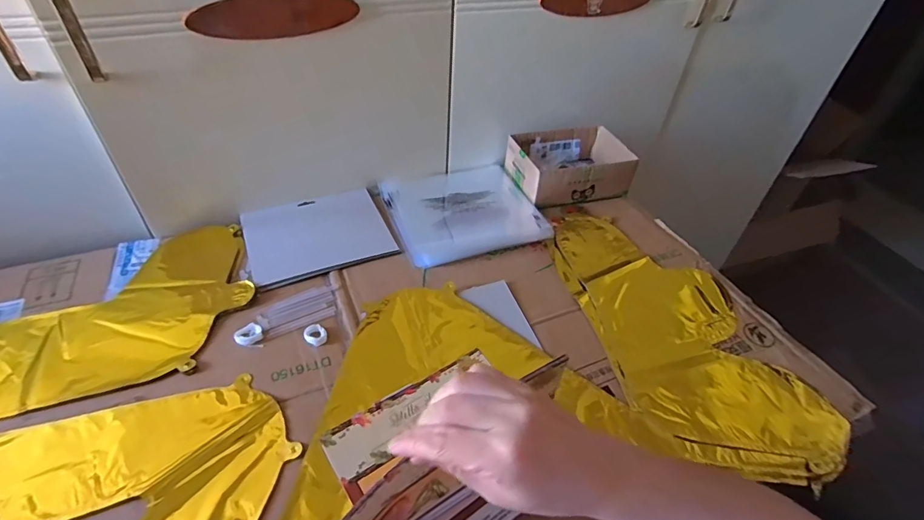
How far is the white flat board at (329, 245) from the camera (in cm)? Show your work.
Edges: (245, 267), (390, 231)
Real size ~ 21.8 cm
Size in pixels = sqrt((390 - 245)**2 + (267 - 231)**2) = 149 px
Focal length ~ 470 px
Depth = focal length * real size / size in pixels = 470 * 21.8 / 149 = 68.8 cm
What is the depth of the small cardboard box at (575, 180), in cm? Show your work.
Edges: (506, 172), (638, 158)
Real size ~ 22.8 cm
Size in pixels = sqrt((638 - 506)**2 + (172 - 158)**2) = 133 px
Depth = focal length * real size / size in pixels = 470 * 22.8 / 133 = 80.6 cm
